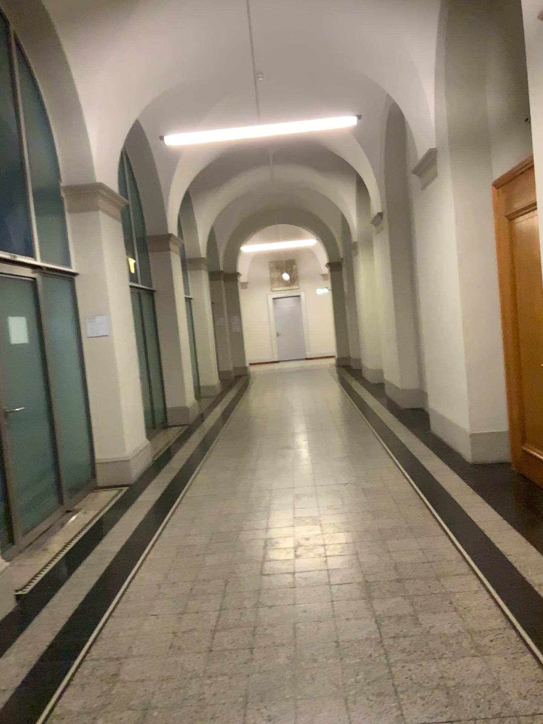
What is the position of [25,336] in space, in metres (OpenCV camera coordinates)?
(-1.97, -0.14, 4.87)

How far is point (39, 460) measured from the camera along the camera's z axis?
4883 millimetres

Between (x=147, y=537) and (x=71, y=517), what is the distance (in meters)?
0.87

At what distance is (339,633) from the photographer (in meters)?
2.86

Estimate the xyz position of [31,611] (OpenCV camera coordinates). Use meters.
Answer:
(-1.35, 1.45, 3.41)

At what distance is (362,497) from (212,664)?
2383 millimetres

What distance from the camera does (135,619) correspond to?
3.19 m

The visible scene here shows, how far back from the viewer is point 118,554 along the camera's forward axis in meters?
4.14

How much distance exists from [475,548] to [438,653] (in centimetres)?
118

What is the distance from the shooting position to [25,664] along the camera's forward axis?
9.38 feet

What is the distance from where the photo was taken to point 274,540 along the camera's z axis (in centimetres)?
412

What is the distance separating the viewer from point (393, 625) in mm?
2885

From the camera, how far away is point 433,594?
316 centimetres

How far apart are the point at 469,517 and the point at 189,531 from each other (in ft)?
6.55

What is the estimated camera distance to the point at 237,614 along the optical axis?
314 centimetres

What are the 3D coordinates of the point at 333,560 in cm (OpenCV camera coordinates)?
(39, 127, 371)
